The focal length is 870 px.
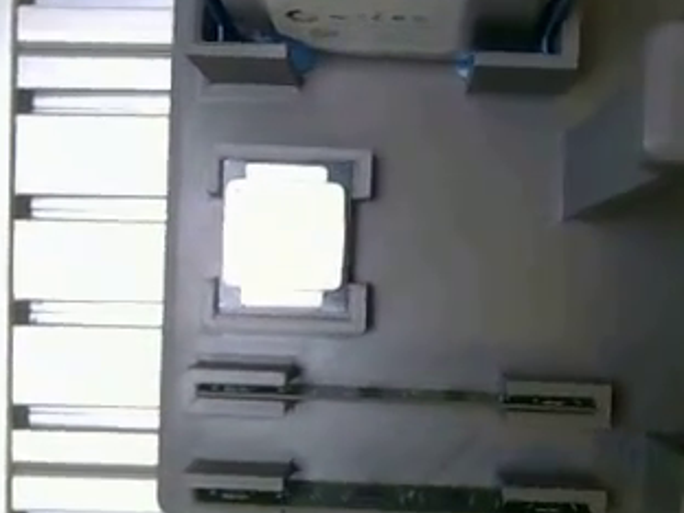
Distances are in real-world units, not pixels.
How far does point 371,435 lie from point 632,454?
0.310 feet

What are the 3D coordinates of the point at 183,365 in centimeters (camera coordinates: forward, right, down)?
(31.8, -5.8, 4.0)

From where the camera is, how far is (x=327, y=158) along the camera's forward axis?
30.6 cm

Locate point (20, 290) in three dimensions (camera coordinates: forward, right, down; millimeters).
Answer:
(331, -121, 13)

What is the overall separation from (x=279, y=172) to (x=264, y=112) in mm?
27

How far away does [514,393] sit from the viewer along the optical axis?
287 mm

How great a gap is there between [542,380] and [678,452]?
0.166 ft

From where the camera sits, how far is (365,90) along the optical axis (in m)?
0.32

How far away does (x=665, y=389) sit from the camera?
0.30 m

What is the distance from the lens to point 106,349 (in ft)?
1.08

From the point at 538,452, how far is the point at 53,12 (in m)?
0.24

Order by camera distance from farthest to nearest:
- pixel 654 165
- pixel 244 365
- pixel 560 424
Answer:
1. pixel 244 365
2. pixel 560 424
3. pixel 654 165

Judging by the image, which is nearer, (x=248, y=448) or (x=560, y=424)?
(x=560, y=424)

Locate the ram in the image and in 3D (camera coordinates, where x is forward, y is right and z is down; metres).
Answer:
[395, 494], at (0.307, 0.019, 0.086)

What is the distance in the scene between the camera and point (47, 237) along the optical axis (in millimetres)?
332

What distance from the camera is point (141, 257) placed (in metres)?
0.33

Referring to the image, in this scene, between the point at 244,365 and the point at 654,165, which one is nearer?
the point at 654,165

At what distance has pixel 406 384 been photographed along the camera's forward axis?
31.1cm
